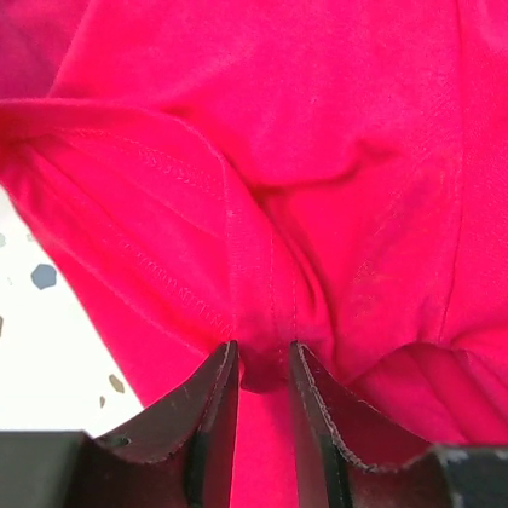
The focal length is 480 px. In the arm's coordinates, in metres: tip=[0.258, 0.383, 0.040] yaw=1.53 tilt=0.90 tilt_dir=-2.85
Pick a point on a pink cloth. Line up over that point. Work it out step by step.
Pink cloth: pixel (397, 186)
Going straight down, the gripper lands at: (265, 353)
Error right in the image ≈ 0.040 m
Error up in the image ≈ 0.051 m
Image right, in the arm's axes = (cos(yaw), sin(yaw)) = (cos(1.53), sin(1.53)) = (0.041, 0.999)
Image up, in the arm's axes = (-sin(yaw), cos(yaw)) = (-0.999, 0.041)
Move = error right · image right + error up · image up = 0.040 · (0.041, 0.999) + 0.051 · (-0.999, 0.041) = (-0.049, 0.042) m
Goal = tip + move = (0.258, 0.383) + (-0.049, 0.042) = (0.209, 0.425) m
Length of the move = √((-0.049)² + 0.042²) = 0.065 m
Lined up before moving (within 0.02 m)? 0.065 ≥ 0.02, so no
